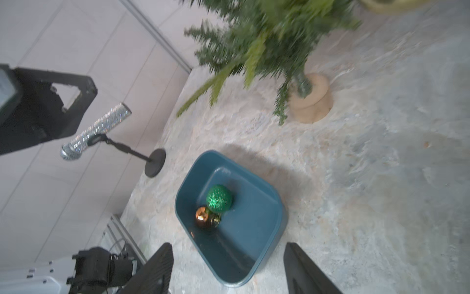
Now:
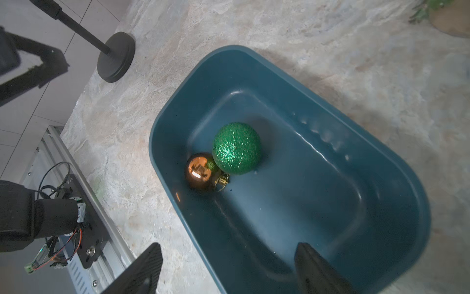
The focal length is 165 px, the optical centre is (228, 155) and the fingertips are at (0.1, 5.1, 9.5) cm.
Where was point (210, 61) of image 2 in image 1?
[201, 159]
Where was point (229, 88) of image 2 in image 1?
[214, 168]
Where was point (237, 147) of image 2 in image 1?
[218, 197]
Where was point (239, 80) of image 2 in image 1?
[217, 163]
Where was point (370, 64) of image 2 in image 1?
[276, 141]
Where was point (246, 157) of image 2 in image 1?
[223, 202]
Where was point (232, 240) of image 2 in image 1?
[225, 255]
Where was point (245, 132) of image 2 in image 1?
[220, 189]
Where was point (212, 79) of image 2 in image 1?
[205, 165]
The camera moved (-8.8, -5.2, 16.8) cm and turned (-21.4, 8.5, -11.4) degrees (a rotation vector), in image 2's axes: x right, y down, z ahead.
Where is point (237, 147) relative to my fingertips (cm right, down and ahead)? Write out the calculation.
Same point in image 1: (218, 197)
Lens distortion: small
Corrected for the turn = (218, 197) rotated by (21.4, -8.5, 11.4) degrees = (191, 130)
Parallax in x = 191 − 237 = -46 px
Pixels from centre = 191 − 228 = -37 px
Depth = (focal length × move right − pixels from centre × move ahead) / parallax = (165 × (-8.8) − (-37) × 16.8) / (-46) = (-1452 − (-621.6)) / (-46) = -830.4 / (-46) = 18.1 cm
Right of the camera = (x − centre x) × depth / focal length = (237 − 228) × 18.1 / 165 = 1.0 cm
Down from the camera = (y − centre y) × depth / focal length = (147 − 155) × 18.1 / 165 = -0.9 cm
From the fingertips = (right, down, depth) − fingertips = (1.0, -0.9, 18.1) − (0.1, 5.1, 9.5) = (0.9, -6.0, 8.6) cm
Between the fingers? no
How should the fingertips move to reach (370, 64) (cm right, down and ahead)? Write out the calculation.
Same point in image 1: (276, 141)
Lens distortion: small
Corrected for the turn = (276, 141) rotated by (21.4, -8.5, 11.4) degrees = (262, 84)
Parallax in x = 262 − 370 = -108 px
Pixels from centre = 262 − 228 = 34 px
Depth = (focal length × move right − pixels from centre × move ahead) / parallax = (165 × (-8.8) − 34 × 16.8) / (-108) = (-1452 − 571.2) / (-108) = -2023.2 / (-108) = 18.7 cm
Right of the camera ≈ 16.3 cm
Down from the camera ≈ -9.7 cm
From the fingertips = (right, down, depth) − fingertips = (16.3, -9.7, 18.7) − (0.1, 5.1, 9.5) = (16.2, -14.8, 9.2) cm
Between the fingers? no
